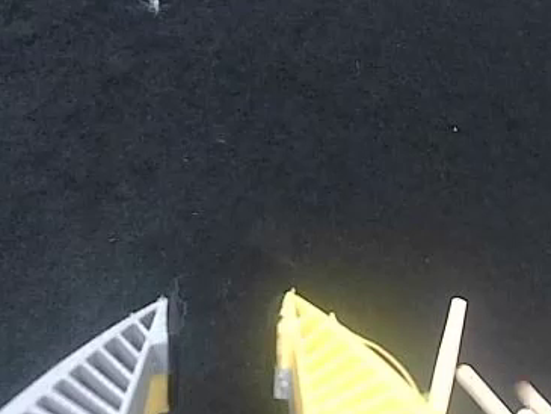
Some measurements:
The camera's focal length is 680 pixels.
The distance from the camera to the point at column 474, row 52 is 256 mm.
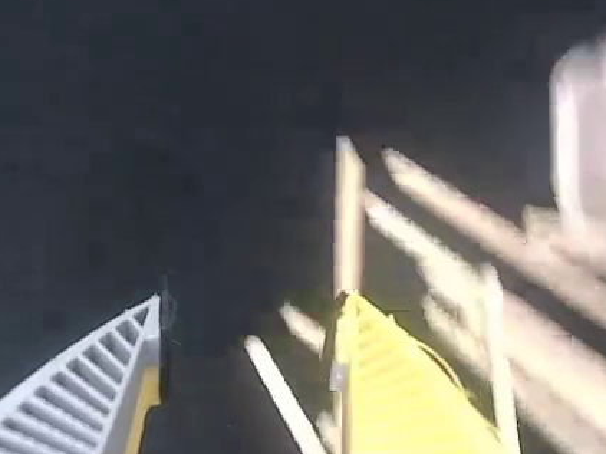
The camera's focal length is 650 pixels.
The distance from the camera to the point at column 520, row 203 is 224 mm.
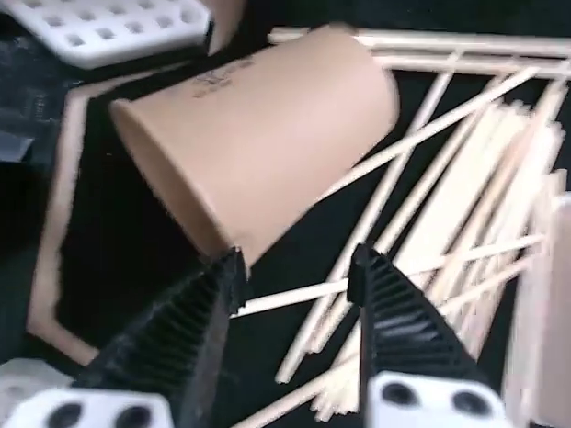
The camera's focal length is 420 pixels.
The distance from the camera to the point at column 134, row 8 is 146 mm.
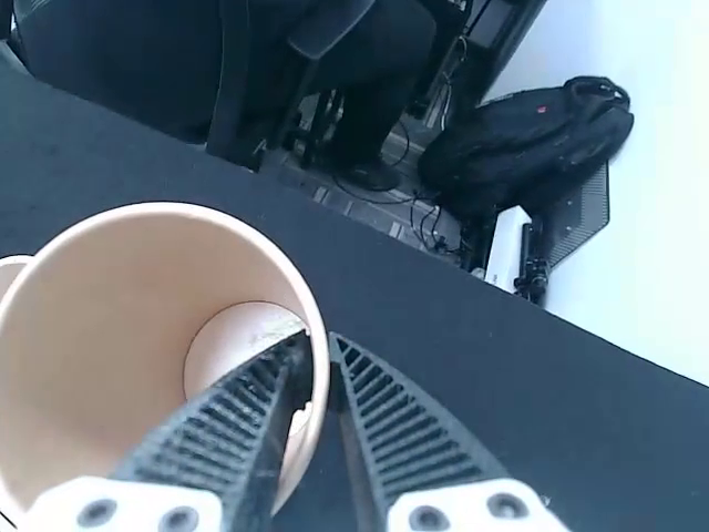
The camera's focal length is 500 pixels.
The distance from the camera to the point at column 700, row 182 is 794 mm.
